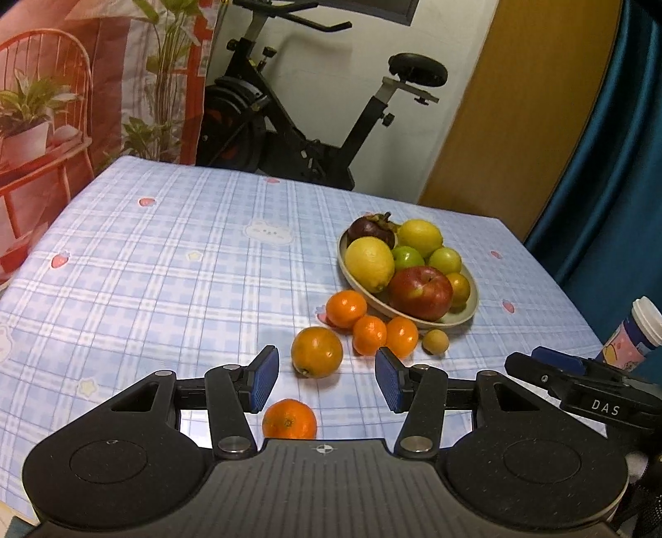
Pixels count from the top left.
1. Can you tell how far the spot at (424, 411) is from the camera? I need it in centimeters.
about 7.3 cm
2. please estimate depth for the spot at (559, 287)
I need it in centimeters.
about 52.0 cm
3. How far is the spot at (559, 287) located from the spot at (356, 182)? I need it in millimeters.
about 1067 mm
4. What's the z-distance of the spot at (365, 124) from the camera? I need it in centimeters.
about 97.8 cm
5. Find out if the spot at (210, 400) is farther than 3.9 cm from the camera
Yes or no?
yes
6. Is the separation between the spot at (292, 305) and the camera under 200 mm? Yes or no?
no
